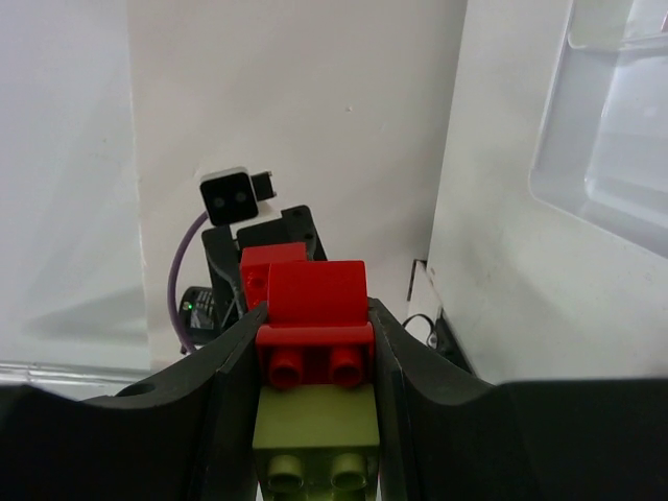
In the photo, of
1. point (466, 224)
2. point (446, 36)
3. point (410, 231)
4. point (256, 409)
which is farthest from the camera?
point (410, 231)

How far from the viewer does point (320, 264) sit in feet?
0.447

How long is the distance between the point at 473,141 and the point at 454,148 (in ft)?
0.261

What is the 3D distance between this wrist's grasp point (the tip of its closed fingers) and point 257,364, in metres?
0.044

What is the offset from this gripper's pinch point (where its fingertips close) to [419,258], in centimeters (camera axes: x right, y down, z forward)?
(17.1, -1.0, 67.3)

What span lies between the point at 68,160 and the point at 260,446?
0.877 metres

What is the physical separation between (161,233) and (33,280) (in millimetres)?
336

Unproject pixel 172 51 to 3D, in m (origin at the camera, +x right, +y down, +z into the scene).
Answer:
(-0.272, -0.336, 0.680)

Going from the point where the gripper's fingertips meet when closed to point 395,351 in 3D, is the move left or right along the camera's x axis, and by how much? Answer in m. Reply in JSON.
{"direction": "right", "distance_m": 0.019}

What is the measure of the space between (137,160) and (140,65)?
0.159 metres

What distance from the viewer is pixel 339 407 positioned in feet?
0.353

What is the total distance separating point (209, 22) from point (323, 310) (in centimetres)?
70.0

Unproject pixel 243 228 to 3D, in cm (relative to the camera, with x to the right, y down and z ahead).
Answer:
(-7.3, -2.0, 32.8)

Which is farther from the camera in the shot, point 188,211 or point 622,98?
point 188,211

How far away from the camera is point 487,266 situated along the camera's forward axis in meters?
0.471

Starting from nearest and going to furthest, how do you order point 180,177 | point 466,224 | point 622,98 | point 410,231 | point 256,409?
point 256,409 < point 622,98 < point 466,224 < point 180,177 < point 410,231

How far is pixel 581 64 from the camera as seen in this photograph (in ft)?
0.868

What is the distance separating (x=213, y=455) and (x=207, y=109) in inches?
28.70

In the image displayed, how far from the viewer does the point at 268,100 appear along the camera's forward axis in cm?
71.0

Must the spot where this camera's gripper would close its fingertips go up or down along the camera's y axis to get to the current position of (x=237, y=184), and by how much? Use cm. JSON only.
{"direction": "up", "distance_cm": 7.6}

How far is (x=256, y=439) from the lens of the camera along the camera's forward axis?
0.100 m

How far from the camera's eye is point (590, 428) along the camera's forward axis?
32mm

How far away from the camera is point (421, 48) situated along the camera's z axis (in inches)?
27.14

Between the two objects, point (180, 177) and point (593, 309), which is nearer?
point (593, 309)

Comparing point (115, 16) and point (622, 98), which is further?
point (115, 16)

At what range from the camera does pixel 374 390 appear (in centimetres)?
11.2

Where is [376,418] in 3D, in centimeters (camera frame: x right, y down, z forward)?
(1.0, 4.2, 10.6)
